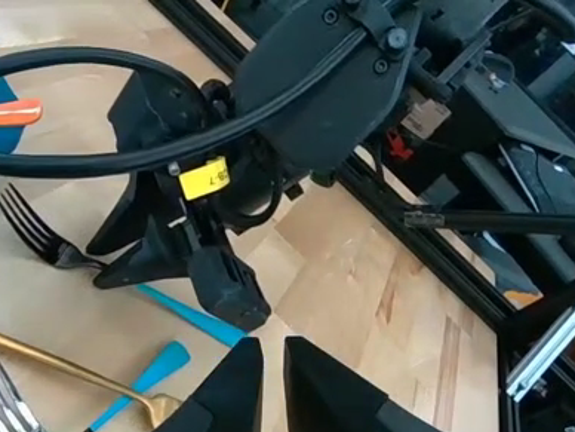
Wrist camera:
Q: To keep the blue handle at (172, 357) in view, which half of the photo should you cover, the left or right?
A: right
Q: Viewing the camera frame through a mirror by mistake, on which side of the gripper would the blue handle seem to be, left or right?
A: right
